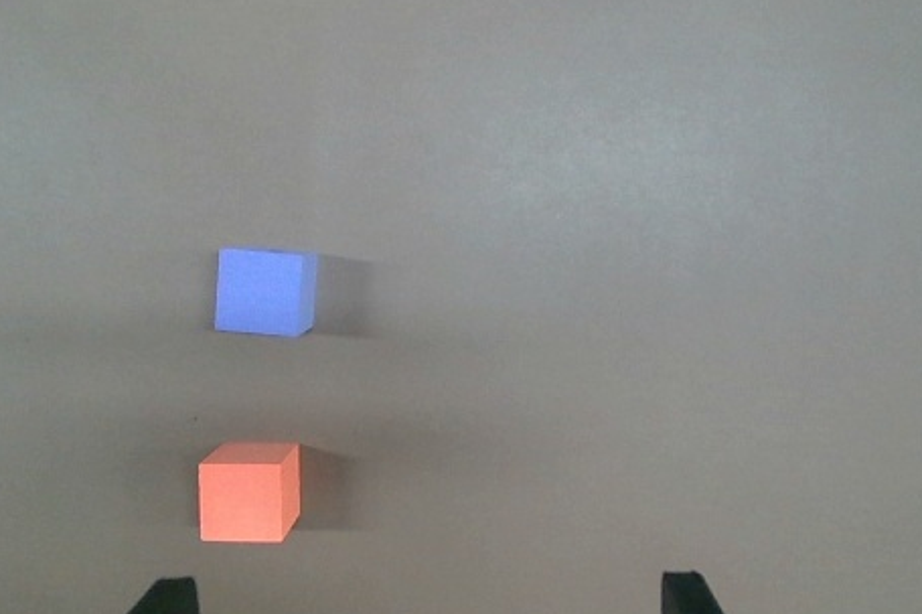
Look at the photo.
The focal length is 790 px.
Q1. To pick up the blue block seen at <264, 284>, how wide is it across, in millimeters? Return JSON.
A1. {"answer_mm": 69}

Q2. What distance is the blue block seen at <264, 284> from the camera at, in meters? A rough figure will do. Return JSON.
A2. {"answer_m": 0.56}

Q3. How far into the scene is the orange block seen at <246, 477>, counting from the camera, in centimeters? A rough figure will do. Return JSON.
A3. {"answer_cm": 58}

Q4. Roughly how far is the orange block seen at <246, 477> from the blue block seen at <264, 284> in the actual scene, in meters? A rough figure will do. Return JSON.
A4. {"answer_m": 0.15}

